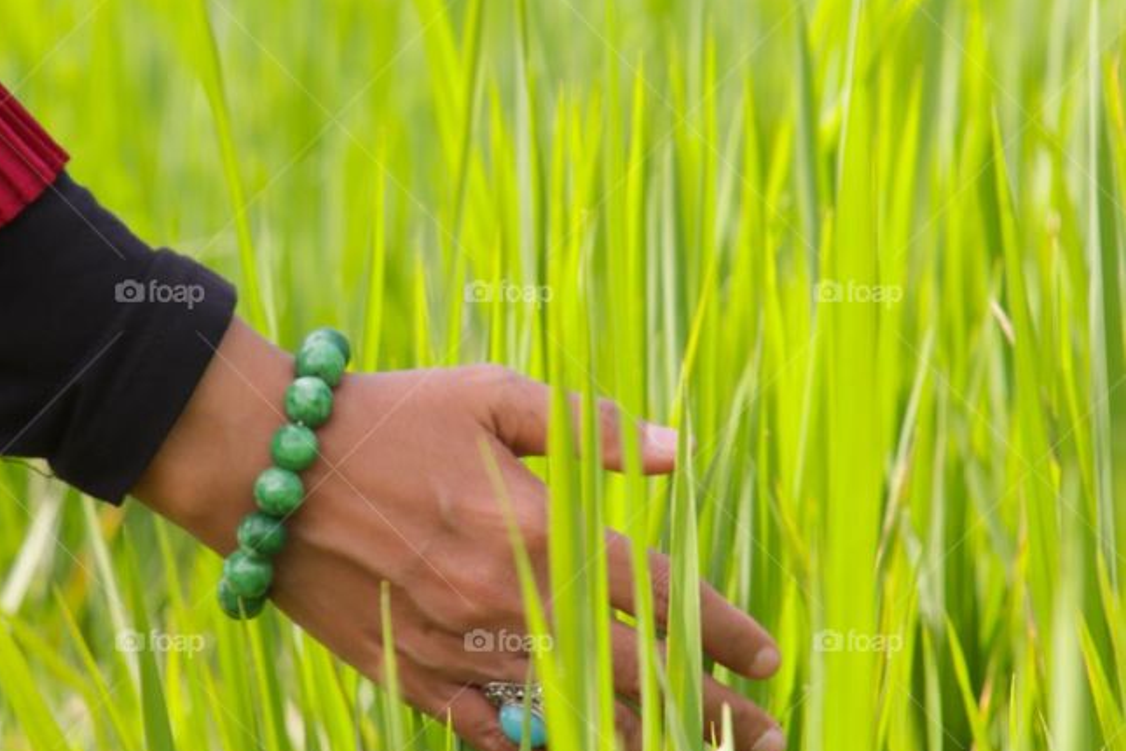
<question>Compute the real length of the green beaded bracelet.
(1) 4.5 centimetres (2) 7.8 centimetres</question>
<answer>(2) 7.8 centimetres</answer>
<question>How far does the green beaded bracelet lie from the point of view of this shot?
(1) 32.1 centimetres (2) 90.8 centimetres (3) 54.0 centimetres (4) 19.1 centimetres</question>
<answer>(2) 90.8 centimetres</answer>
